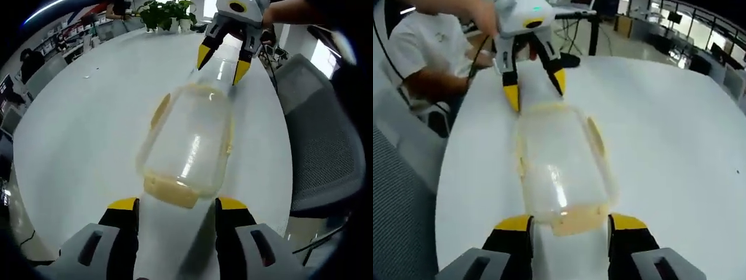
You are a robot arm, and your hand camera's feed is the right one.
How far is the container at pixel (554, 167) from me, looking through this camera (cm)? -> The camera is 19.8 centimetres from the container at pixel (554, 167).
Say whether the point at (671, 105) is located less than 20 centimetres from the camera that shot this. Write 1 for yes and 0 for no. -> 0
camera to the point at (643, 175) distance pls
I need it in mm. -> Somewhere near 187 millimetres.
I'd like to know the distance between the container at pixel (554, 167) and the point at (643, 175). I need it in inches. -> approx 4.9 inches
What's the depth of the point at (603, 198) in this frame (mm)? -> It's roughly 171 millimetres from the lens.
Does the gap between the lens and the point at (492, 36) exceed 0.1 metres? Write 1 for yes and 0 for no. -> 1
